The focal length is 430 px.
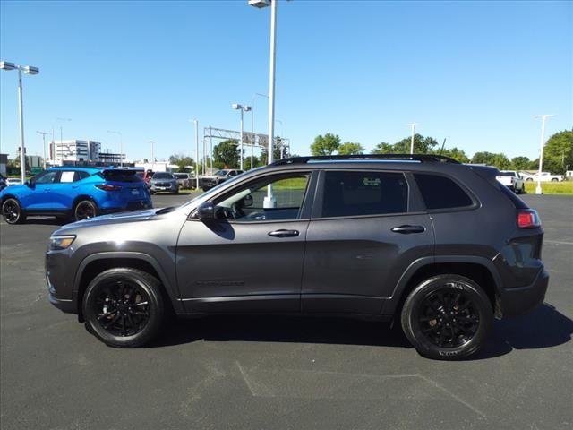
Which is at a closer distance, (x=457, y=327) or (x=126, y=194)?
(x=457, y=327)

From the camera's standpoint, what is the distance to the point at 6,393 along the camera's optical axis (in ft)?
10.8

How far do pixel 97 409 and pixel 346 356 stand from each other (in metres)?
2.02

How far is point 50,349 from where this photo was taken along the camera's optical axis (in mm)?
4059

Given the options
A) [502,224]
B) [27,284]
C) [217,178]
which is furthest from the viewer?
[217,178]

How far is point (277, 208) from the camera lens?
4.36 meters

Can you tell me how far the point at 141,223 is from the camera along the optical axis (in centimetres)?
393

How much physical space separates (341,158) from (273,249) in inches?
45.8

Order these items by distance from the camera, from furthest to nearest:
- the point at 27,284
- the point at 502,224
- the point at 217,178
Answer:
the point at 217,178
the point at 27,284
the point at 502,224

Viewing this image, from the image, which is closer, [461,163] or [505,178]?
[461,163]

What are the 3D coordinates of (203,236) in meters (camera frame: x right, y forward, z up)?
(-0.73, 3.82, -0.19)

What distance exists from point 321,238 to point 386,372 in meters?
1.21

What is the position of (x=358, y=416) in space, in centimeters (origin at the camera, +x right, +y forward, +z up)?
(49, 294, -136)

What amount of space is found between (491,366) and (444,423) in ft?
3.45

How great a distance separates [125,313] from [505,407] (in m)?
3.21

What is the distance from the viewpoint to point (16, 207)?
42.7 ft

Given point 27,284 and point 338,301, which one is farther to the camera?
point 27,284

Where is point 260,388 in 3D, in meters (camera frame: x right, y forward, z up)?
(-0.20, 3.33, -1.33)

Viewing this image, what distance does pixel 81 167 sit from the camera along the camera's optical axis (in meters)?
12.7

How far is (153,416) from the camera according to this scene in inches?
117

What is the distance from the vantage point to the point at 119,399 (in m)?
3.18

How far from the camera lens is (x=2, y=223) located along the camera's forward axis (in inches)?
530

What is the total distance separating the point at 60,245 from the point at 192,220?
1333mm
